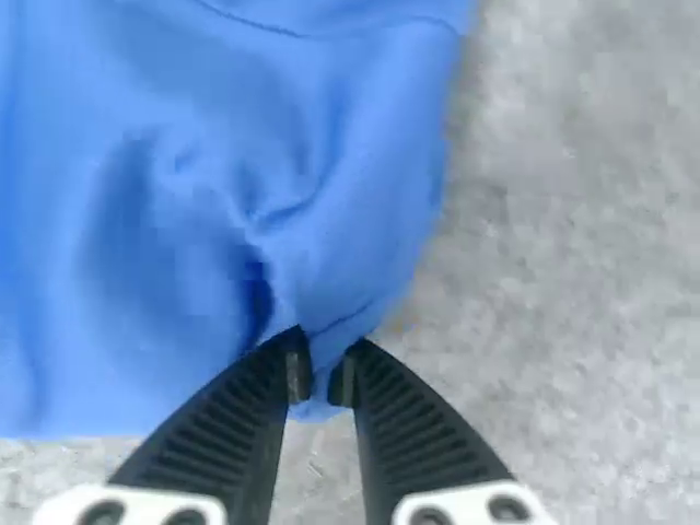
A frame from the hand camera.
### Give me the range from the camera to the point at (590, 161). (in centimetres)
I'd say 13.4 cm.

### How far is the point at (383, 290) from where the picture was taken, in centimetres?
Depth: 13.0 cm.

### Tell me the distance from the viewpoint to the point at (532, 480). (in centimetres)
It's 16.8 cm away.

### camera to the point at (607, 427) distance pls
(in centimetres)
About 16.2 cm from the camera.

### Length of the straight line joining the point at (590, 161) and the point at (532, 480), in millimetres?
106 mm

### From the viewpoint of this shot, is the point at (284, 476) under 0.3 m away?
Yes

